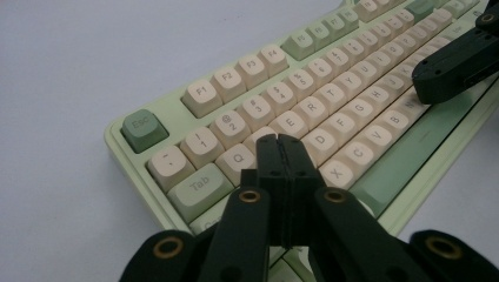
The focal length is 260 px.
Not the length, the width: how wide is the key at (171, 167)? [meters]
About 0.017 m.

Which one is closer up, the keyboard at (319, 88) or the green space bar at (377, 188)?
The green space bar.

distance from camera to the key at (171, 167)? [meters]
About 0.123 m.

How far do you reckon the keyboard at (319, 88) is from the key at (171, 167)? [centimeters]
About 10.3 cm.

